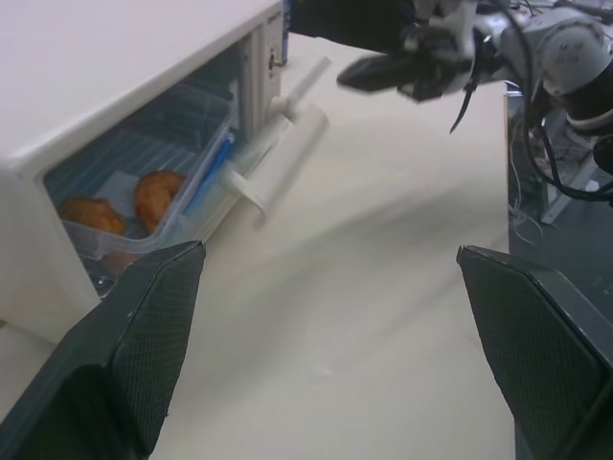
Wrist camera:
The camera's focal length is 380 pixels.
is the spot at (549, 430) nearer to camera compared to the spot at (119, 204)
(yes/no)

yes

Estimate depth: the spot at (461, 44). Give it in inches. A rough figure will do.

The distance between the lens and the spot at (461, 44) is 12 in.

Taking depth into account, what's the distance between the spot at (549, 430) and the food container near (144, 216)? Give it in inches. A rough figure will do.

The actual distance between the spot at (549, 430) and the food container near (144, 216) is close to 12 in.

Do you think the spot at (217, 47) or the spot at (420, 305) is closer to the camera?

Between the spot at (420, 305) and the spot at (217, 47), the nearer to the camera turns out to be the spot at (217, 47).

What's the range from the camera to the food container near (144, 216)? Give it in inches. A rough figure will do.

Along the camera's viewing axis, the food container near (144, 216) is 12 in out.

Give the depth of the spot at (471, 73) relative to the camera. Give it in inches. A rough figure will do.

The spot at (471, 73) sits 13 in from the camera.

